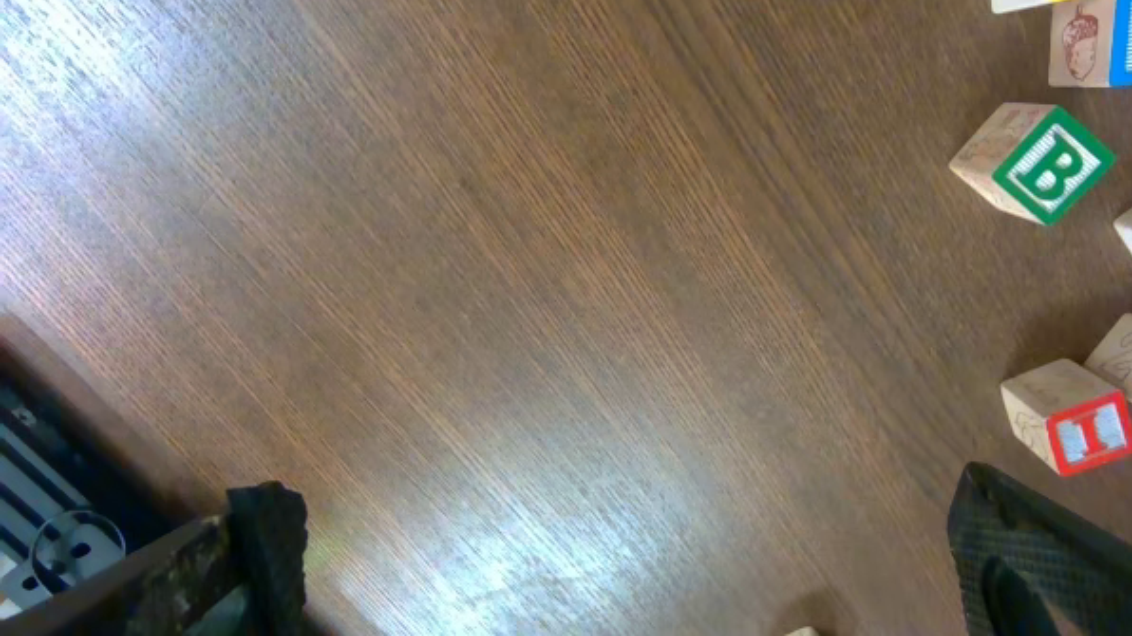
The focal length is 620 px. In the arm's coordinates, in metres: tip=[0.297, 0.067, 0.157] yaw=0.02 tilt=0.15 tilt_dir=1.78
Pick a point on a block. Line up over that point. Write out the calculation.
Block: at (1032, 162)
Spot straight below the gripper: (619, 255)
Error right in the image ≈ 0.142 m
Error up in the image ≈ 0.044 m
Image right, in the arm's axes = (cos(yaw), sin(yaw)) = (cos(0.02), sin(0.02)) = (1.000, 0.020)
Image up, in the arm's axes = (-sin(yaw), cos(yaw)) = (-0.020, 1.000)
Move = error right · image right + error up · image up = 0.142 · (1.000, 0.020) + 0.044 · (-0.020, 1.000) = (0.141, 0.047) m
Target = tip + move = (0.297, 0.067) + (0.141, 0.047) = (0.438, 0.114) m
Distance to move = √(0.141² + 0.047²) = 0.149 m
Lined up before moving (within 0.02 m)? 0.149 ≥ 0.02, so no
